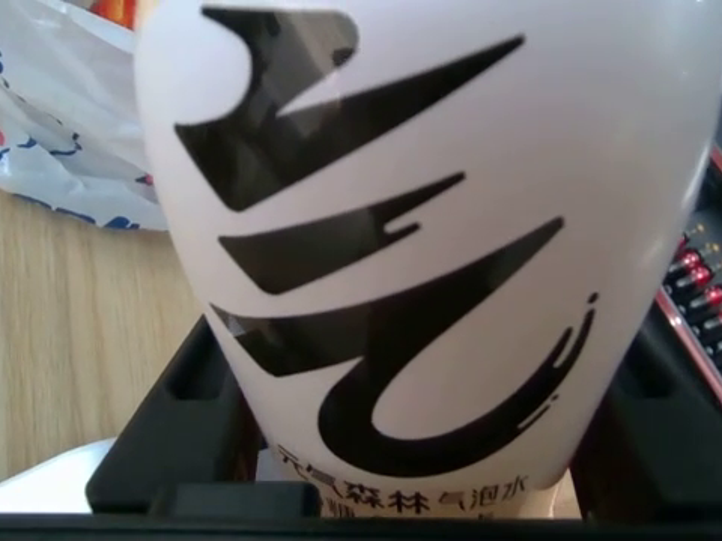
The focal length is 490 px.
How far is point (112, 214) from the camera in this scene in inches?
8.48

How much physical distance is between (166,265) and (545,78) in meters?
0.24

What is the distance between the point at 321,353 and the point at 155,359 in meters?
0.18

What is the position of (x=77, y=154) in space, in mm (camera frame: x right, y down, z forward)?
(-116, -48, 202)

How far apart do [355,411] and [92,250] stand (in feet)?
0.63

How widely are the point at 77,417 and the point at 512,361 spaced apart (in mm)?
170

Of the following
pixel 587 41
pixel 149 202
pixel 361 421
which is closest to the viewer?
pixel 587 41

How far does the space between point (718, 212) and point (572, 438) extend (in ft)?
7.14

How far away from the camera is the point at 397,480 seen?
0.07 m

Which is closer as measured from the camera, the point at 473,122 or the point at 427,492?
the point at 473,122

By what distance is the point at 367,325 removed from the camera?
58 millimetres

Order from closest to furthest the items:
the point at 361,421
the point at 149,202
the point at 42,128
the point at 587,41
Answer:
the point at 587,41, the point at 361,421, the point at 42,128, the point at 149,202

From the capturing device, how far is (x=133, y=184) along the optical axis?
222mm

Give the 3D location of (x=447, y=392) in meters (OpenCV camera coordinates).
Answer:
(0.011, 0.016, 0.063)

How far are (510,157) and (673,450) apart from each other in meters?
0.05

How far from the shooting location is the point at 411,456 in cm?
7.0

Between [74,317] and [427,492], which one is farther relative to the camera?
[74,317]

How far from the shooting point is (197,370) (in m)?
0.09

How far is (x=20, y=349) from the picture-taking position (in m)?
0.17

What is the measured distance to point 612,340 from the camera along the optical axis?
6.4cm

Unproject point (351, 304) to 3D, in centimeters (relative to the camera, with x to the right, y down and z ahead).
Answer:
(-0.1, 0.4, 5.7)

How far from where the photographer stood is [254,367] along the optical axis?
0.07 m
